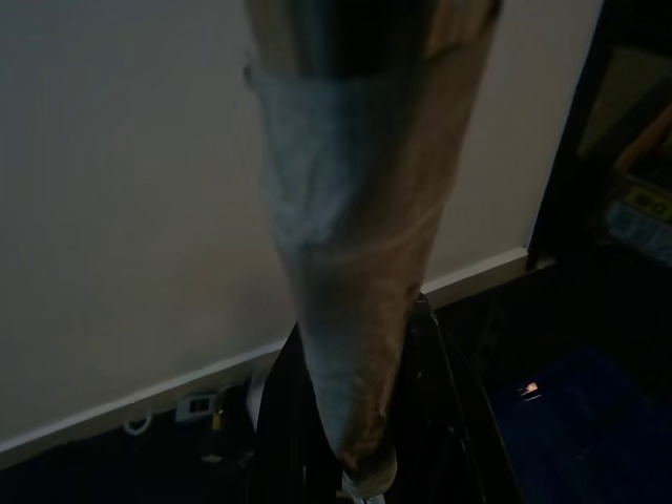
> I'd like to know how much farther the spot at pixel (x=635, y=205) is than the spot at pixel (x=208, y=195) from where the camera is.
About 11.0 in.
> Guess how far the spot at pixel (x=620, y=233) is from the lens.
It's 29.8 in away.
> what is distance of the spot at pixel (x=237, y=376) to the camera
Roughly 28.8 in from the viewpoint.
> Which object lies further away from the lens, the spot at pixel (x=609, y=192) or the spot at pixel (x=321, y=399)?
It would be the spot at pixel (x=609, y=192).
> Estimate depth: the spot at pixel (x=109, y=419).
28.7 in or so.
